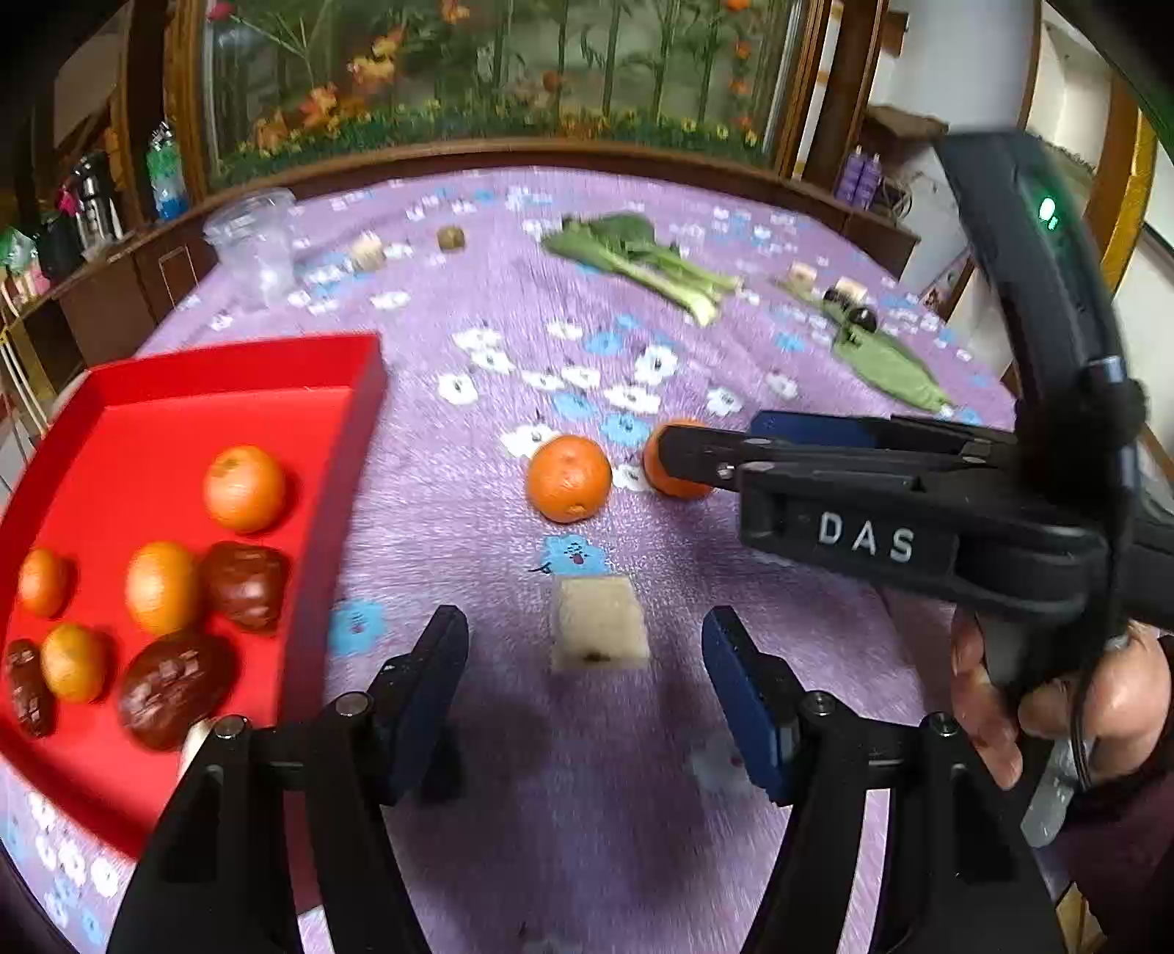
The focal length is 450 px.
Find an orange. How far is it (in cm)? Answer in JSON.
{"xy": [569, 478], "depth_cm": 16.0}
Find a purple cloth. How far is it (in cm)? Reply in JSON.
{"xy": [609, 823], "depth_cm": 10.7}
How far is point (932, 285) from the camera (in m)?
1.045
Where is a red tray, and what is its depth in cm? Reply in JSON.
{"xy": [202, 409], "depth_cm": 18.4}
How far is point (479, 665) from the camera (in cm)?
13.6
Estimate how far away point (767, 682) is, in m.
0.081
